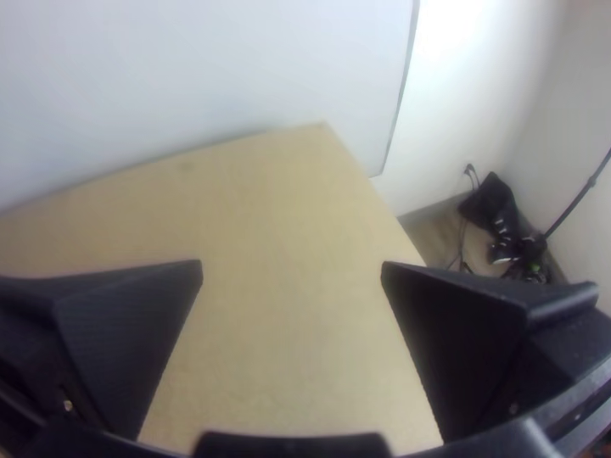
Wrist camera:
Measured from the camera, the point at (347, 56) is 60.9 cm away.
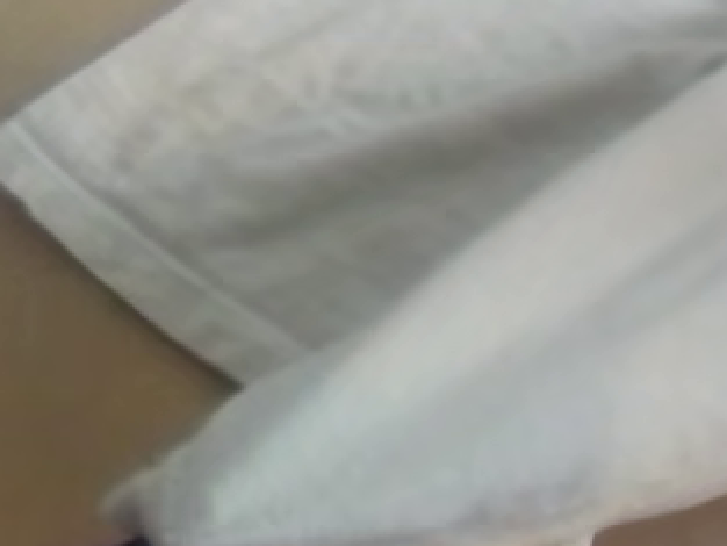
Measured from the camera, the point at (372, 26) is 32.2 cm away.
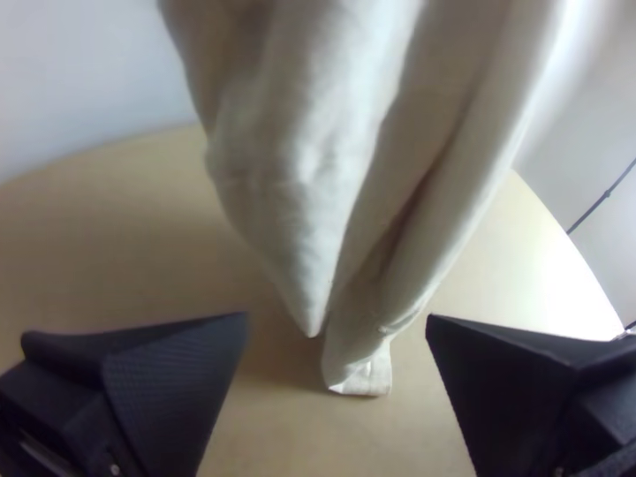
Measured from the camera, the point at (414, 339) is 32.3 cm away.
